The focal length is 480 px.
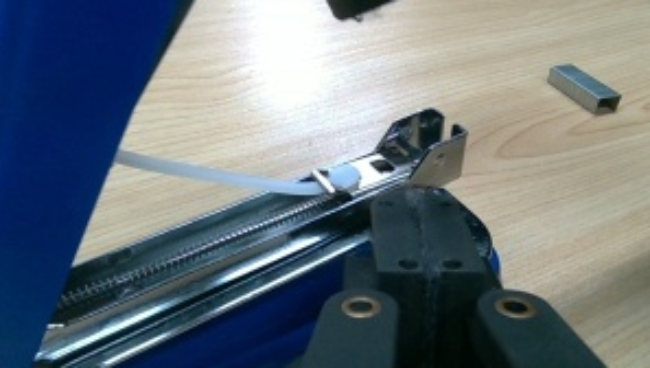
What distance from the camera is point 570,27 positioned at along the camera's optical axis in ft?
0.967

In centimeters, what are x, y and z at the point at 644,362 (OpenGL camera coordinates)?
(7.7, -4.3, -10.6)

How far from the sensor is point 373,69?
24.7 centimetres

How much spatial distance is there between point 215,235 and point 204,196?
71 millimetres

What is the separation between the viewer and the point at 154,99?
223 mm

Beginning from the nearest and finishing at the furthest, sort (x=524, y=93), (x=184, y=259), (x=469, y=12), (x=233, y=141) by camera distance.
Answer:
(x=184, y=259), (x=233, y=141), (x=524, y=93), (x=469, y=12)

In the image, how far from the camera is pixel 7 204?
62 millimetres

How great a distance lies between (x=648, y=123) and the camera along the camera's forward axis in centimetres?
19.7

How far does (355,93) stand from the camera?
22.5 cm

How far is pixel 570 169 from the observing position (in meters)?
0.172

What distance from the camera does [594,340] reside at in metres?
0.113

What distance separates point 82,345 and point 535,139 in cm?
17.3

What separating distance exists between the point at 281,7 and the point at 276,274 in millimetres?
273

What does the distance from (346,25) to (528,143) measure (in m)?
0.156

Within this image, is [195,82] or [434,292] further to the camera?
[195,82]

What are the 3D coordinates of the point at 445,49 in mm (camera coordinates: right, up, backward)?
(68, 76, -268)

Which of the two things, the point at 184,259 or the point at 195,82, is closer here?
the point at 184,259

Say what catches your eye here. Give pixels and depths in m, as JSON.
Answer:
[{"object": "loose grey staple strip", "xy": [585, 86], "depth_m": 0.212}]
